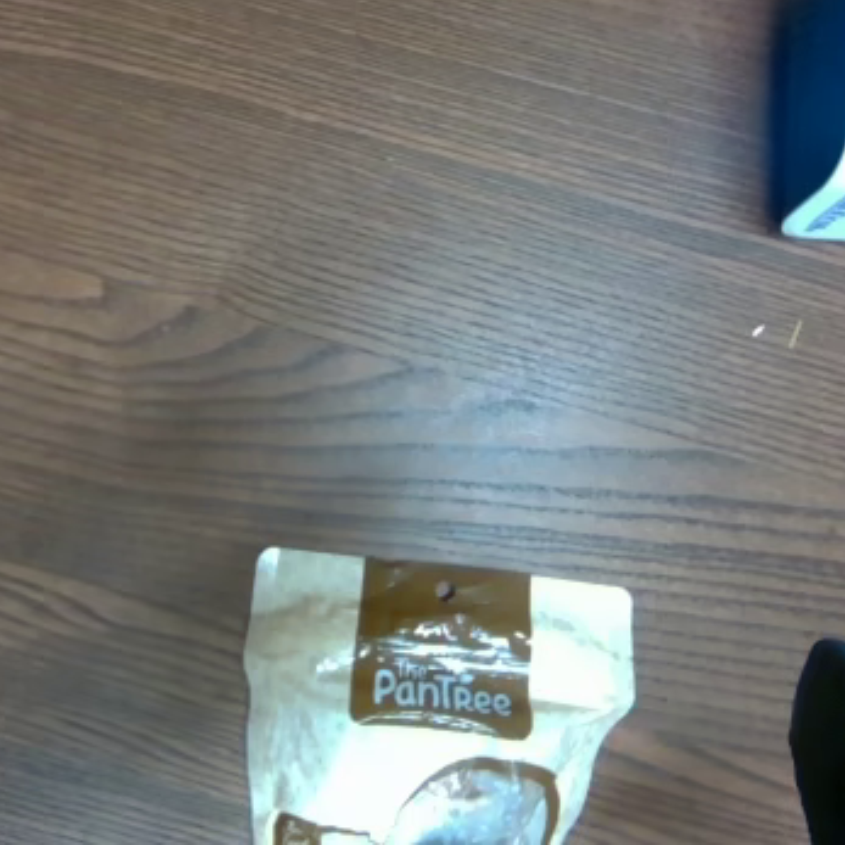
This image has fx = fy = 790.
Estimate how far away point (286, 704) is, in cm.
31.0
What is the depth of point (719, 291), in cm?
34.0
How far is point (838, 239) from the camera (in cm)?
34.2
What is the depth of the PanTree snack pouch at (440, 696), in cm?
32.3
